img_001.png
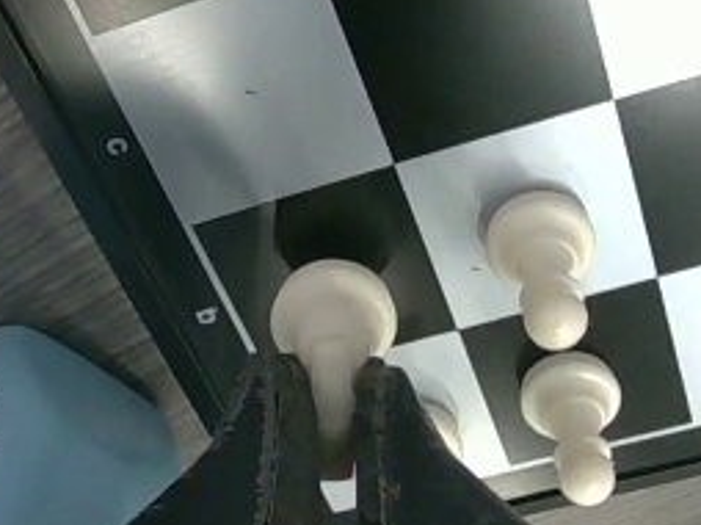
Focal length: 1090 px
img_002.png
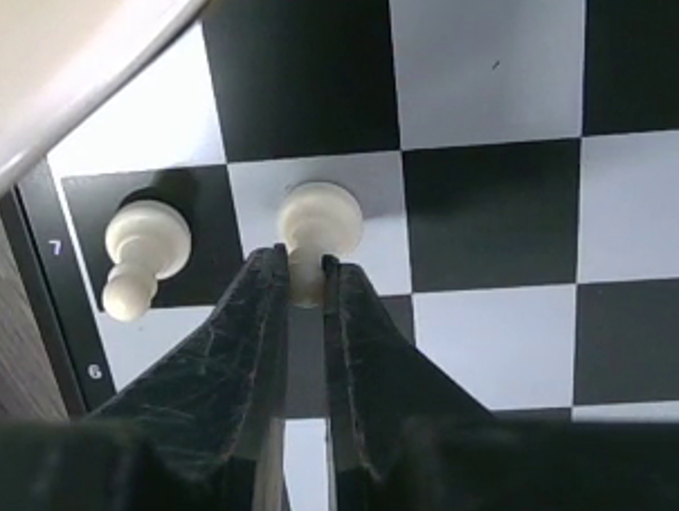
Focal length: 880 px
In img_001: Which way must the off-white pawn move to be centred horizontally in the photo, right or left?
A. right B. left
B
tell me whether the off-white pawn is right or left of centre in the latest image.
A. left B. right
A
